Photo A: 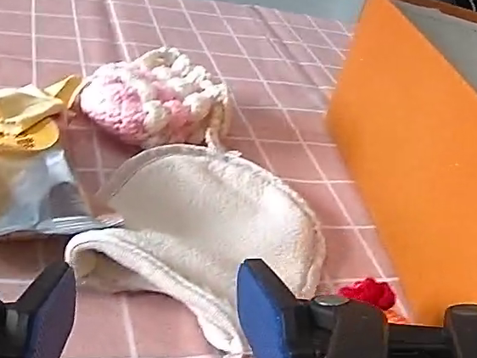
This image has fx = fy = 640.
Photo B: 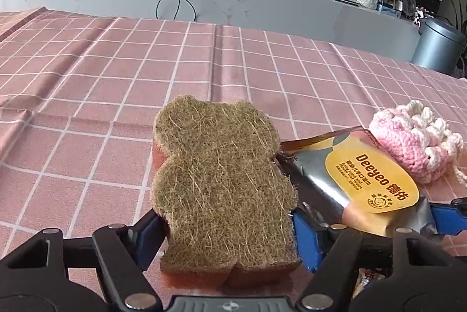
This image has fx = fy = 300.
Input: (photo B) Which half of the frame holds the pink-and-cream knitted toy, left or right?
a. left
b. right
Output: b
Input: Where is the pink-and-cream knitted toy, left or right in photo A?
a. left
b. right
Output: a
